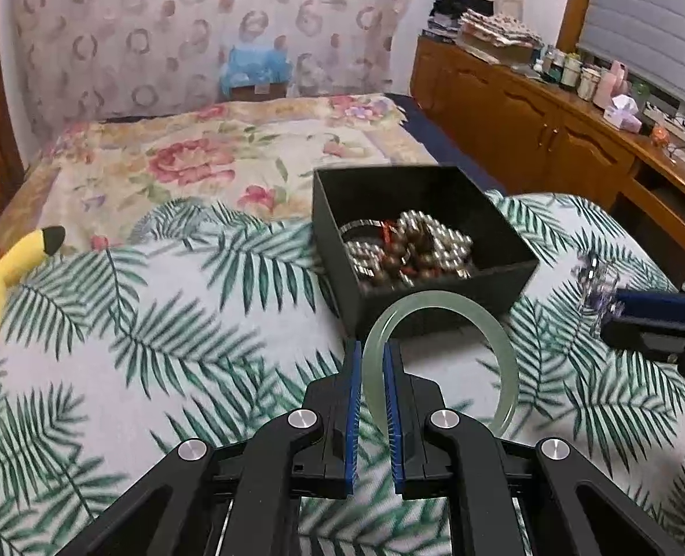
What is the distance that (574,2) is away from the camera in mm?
1100

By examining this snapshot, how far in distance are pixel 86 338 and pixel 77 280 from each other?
0.064 meters

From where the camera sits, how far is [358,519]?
0.151 metres

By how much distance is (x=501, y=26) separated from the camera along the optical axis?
1.257 m

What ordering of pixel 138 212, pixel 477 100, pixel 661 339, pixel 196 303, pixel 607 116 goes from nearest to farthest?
1. pixel 661 339
2. pixel 196 303
3. pixel 138 212
4. pixel 607 116
5. pixel 477 100

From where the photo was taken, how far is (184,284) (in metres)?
0.246

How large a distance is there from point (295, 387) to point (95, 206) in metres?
0.834

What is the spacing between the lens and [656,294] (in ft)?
0.422

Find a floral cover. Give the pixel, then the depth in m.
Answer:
[182,151], 0.946 m

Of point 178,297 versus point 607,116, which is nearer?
point 178,297

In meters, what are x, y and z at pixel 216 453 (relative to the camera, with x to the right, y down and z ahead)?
(-0.030, 0.041, 0.073)

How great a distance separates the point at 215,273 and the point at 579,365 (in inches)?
11.15

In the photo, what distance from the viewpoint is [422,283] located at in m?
0.190

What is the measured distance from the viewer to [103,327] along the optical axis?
8.30 inches

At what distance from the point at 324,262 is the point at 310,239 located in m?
0.034

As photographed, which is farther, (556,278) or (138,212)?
(138,212)

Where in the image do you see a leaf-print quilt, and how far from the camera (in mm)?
(171, 348), 209 mm

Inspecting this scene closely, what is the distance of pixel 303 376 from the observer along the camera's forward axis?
8.15 inches

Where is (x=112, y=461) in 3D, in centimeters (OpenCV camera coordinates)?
(-13.3, 10.5, 15.2)
